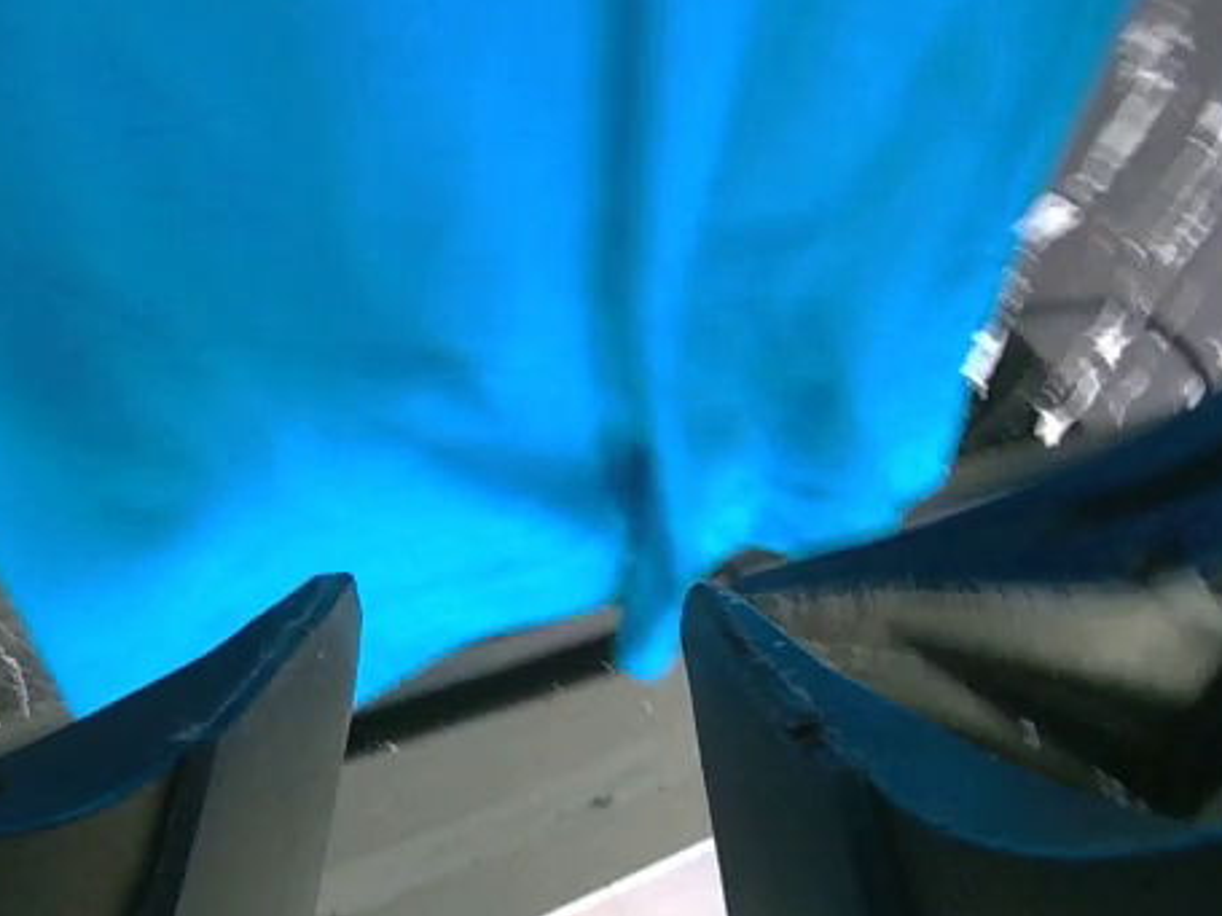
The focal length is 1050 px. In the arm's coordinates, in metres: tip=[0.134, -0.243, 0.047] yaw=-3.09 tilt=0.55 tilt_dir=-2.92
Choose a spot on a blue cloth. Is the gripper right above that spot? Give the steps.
Blue cloth: at (484, 221)
Going straight down, the gripper lands at: (391, 435)
Offset right in the picture ≈ 0.018 m
Offset up in the picture ≈ 0.034 m
Picture right, in the arm's axes = (cos(yaw), sin(yaw)) = (cos(-3.09), sin(-3.09)) = (-0.999, -0.052)
Picture up, in the arm's axes = (-sin(yaw), cos(yaw)) = (0.052, -0.999)
Move = offset right × picture right + offset up × picture up = 0.018 × (-0.999, -0.052) + 0.034 × (0.052, -0.999) = (-0.016, -0.035) m
Target = tip + move = (0.134, -0.243) + (-0.016, -0.035) = (0.118, -0.278) m
Length of the move = √((-0.016)² + (-0.035)²) = 0.038 m
Lined up (within 0.02 m)? 0.038 ≥ 0.02, so no
